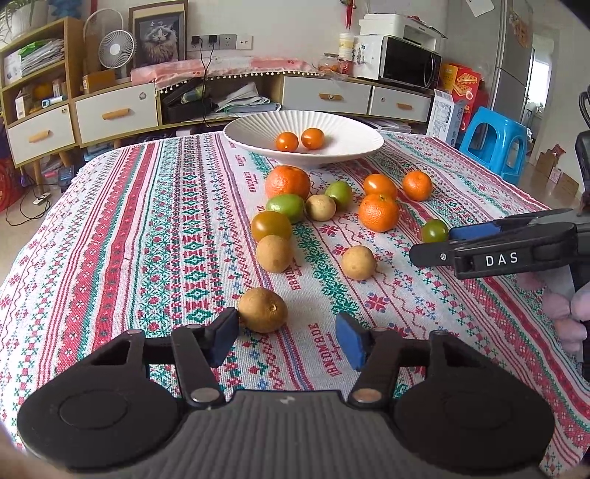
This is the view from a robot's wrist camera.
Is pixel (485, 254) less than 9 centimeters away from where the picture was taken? No.
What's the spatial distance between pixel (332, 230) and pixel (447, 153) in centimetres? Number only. 42.6
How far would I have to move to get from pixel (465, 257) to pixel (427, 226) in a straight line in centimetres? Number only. 9.2
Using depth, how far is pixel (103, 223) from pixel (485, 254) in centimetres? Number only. 32.0
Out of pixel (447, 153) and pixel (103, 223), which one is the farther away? pixel (447, 153)
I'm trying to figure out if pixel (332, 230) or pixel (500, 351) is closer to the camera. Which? pixel (500, 351)
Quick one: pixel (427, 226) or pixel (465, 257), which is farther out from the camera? pixel (427, 226)
